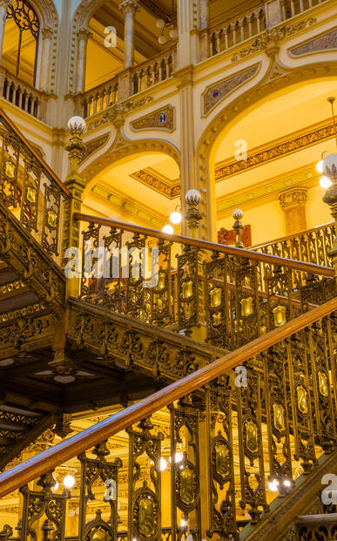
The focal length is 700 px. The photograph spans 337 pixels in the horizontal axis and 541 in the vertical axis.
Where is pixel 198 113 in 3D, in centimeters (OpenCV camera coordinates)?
(49, -272, 1239)

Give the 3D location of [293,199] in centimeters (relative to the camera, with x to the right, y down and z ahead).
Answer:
(272, -156, 1578)

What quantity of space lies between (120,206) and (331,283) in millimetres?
9652

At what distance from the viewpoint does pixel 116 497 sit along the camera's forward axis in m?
2.69

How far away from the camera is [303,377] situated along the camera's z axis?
14.5 feet

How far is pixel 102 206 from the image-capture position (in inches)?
641

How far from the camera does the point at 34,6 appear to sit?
14813 mm

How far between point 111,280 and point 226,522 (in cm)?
362

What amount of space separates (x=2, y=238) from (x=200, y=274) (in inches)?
82.2

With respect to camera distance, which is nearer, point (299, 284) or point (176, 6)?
point (299, 284)

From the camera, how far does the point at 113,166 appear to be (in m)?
13.5

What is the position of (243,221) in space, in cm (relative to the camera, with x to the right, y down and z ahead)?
(172, -113, 1659)

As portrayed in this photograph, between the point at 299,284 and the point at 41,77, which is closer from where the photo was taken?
the point at 299,284

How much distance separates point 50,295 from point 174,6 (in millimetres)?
12634

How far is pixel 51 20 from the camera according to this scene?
14.9 metres

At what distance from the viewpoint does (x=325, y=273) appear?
6.06 meters

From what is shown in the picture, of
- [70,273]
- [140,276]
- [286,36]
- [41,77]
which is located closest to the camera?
[70,273]

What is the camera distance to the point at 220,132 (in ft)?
39.9

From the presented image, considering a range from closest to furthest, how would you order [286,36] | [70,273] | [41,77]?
[70,273] < [286,36] < [41,77]

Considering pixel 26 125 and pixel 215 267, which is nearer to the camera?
pixel 215 267

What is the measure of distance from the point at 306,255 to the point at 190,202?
12.7ft

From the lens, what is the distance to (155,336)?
5.96 m

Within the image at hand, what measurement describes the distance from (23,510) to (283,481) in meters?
1.85
